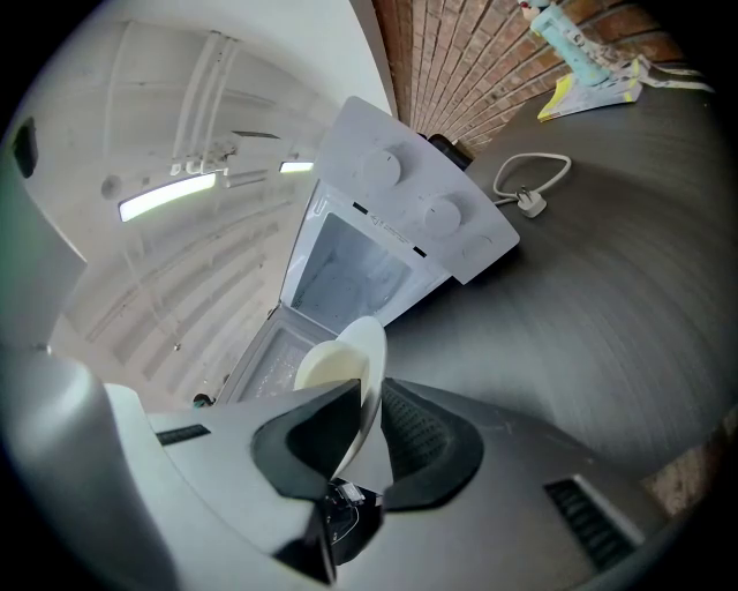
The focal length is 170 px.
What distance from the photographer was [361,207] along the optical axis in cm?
21.2

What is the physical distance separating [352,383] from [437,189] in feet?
0.601

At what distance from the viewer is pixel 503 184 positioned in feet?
0.886

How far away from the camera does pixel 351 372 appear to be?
0.135 m

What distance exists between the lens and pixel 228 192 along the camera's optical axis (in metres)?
2.318

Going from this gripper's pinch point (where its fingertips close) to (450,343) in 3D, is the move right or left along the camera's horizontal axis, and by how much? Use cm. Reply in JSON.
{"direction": "right", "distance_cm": 11.0}

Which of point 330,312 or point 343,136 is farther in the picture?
point 330,312

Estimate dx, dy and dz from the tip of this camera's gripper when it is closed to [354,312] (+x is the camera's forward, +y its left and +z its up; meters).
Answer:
(0.407, 0.041, -0.007)

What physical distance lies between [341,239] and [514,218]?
1.539 ft

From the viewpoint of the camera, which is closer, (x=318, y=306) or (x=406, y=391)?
(x=406, y=391)

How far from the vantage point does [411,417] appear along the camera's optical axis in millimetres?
74

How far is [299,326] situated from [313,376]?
0.973ft

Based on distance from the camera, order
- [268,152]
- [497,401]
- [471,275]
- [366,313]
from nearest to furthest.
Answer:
1. [497,401]
2. [471,275]
3. [366,313]
4. [268,152]

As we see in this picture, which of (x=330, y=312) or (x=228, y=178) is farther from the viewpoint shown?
(x=228, y=178)

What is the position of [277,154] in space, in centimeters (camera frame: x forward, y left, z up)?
(225.2, 156.4, 230.7)

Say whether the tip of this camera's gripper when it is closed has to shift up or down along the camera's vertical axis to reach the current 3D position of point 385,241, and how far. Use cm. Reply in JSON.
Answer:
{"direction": "up", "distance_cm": 12.4}

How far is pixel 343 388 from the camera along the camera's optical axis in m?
0.089

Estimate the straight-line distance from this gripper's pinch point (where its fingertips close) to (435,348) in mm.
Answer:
159

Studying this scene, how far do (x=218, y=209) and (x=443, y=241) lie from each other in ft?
12.283

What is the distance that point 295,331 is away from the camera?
39.5 cm

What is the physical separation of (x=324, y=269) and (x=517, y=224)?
1.634 ft

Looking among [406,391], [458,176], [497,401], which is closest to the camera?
[406,391]

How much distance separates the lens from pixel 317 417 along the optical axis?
2.43 inches

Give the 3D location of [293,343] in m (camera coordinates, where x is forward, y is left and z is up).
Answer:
(0.386, 0.184, -0.123)

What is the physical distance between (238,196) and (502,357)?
4111 mm

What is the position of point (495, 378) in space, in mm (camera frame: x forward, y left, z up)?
(131, -115, -80)

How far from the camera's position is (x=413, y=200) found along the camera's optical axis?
16.7 cm
